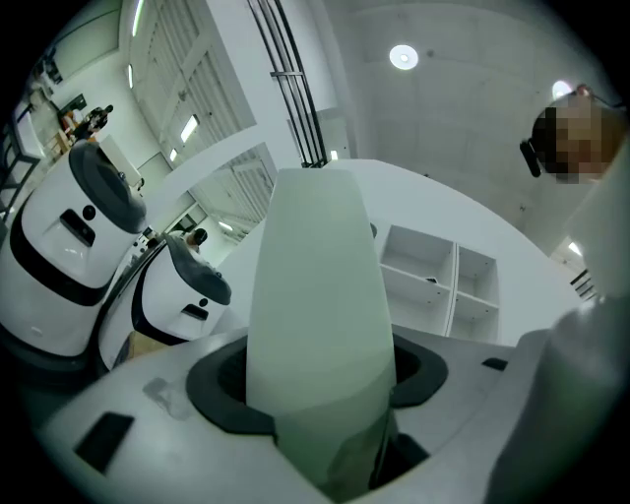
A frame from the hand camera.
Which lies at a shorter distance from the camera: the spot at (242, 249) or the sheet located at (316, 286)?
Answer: sheet located at (316, 286)
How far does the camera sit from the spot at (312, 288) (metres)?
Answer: 0.08
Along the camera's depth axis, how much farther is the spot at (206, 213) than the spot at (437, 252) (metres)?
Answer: 3.76
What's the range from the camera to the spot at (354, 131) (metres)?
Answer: 2.72
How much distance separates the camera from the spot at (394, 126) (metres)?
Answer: 2.89
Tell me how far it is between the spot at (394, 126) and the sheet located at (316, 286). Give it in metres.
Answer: 4.71
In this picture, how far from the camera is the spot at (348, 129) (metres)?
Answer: 2.74
